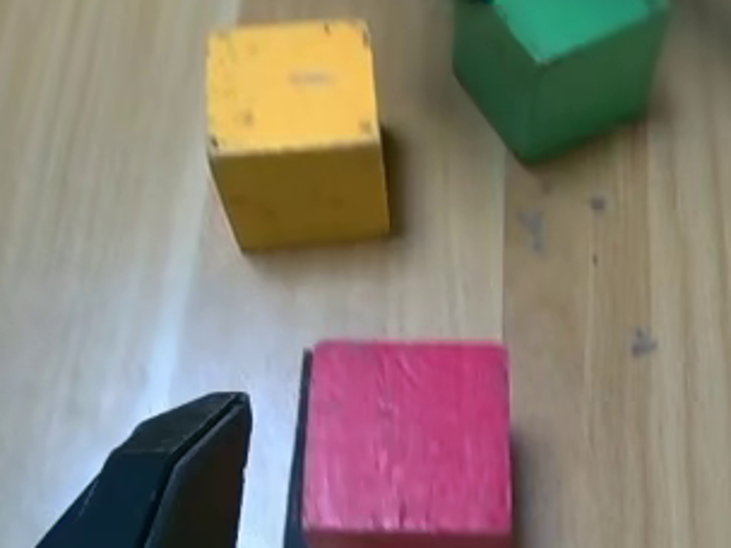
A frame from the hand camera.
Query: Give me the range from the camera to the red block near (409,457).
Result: Estimated at 17.6 cm.
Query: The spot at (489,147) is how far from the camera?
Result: It's roughly 26.1 cm from the lens.
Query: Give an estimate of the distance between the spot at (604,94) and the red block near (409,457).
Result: approx 11.9 cm
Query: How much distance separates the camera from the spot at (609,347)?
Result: Estimated at 22.8 cm.
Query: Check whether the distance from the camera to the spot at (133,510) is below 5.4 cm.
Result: No.
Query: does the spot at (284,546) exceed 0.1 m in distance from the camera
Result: Yes.
